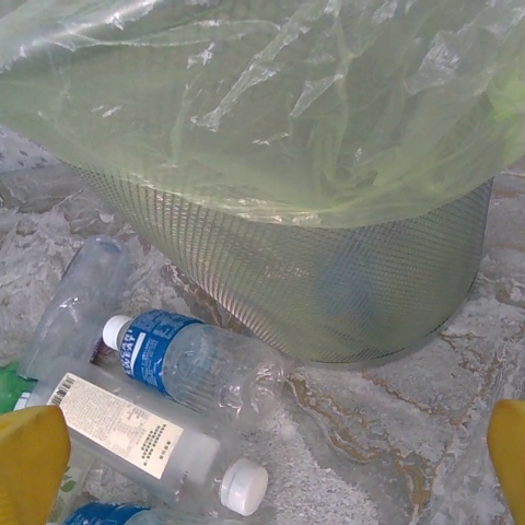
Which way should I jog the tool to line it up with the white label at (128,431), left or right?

Left, that's it.

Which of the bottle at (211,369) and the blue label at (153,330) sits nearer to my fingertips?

The bottle is the nearer one.

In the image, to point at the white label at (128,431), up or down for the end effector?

Direction: down.

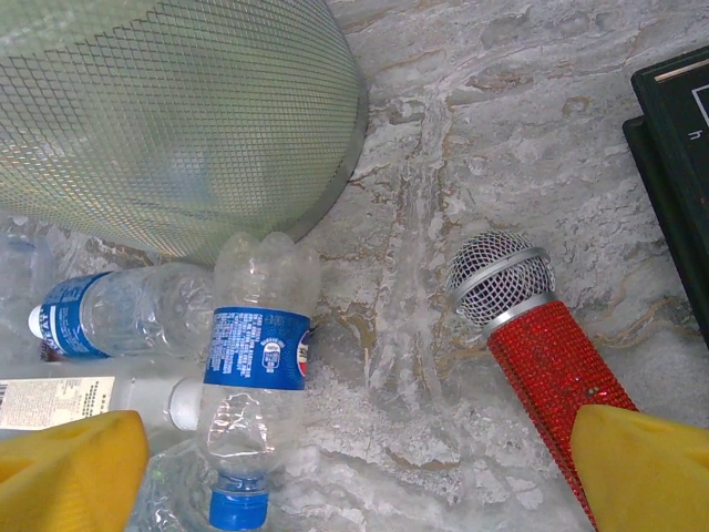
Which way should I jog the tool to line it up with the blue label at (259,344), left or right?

Left, that's it.

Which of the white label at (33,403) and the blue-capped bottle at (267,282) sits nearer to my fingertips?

The blue-capped bottle is the nearer one.

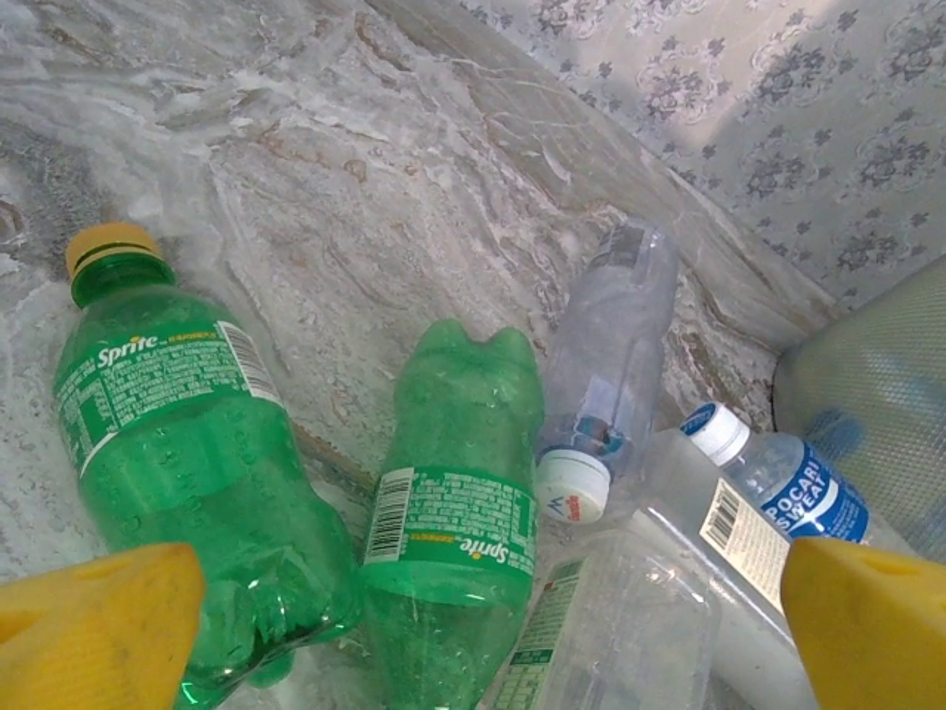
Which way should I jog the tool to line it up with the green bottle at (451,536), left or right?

Left, that's it.

